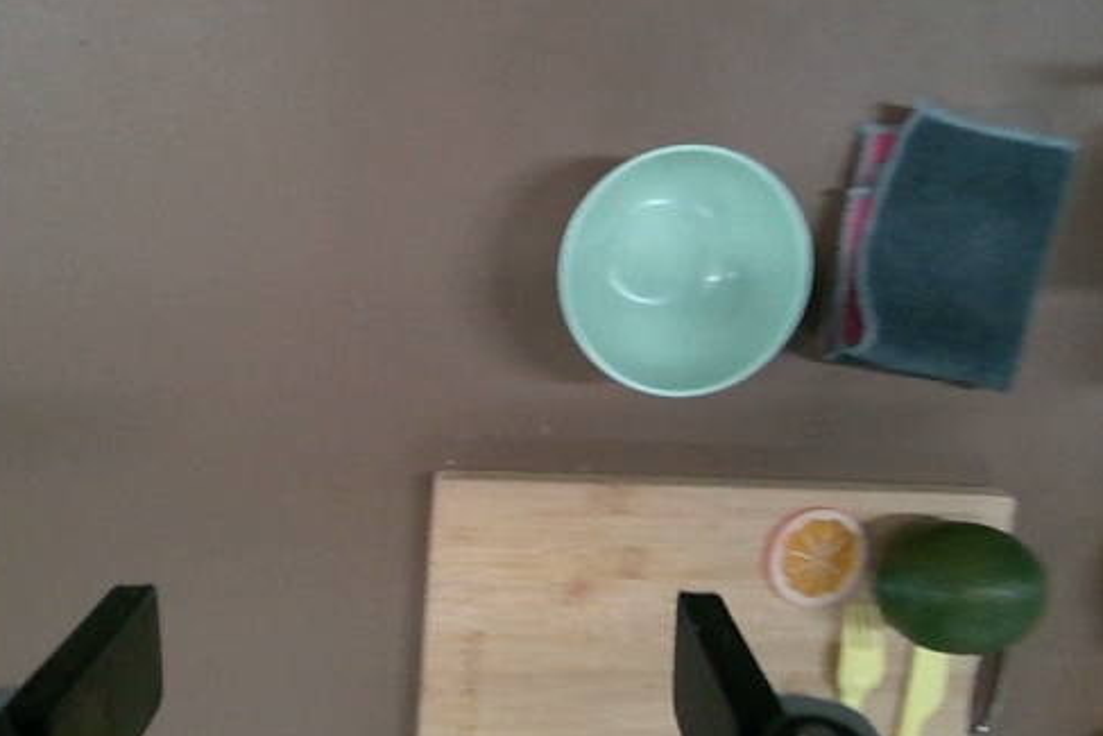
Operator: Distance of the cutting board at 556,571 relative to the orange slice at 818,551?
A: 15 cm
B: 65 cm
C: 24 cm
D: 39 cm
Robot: A
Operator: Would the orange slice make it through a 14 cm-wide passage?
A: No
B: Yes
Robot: B
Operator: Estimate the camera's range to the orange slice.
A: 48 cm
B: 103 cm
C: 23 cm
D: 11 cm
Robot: A
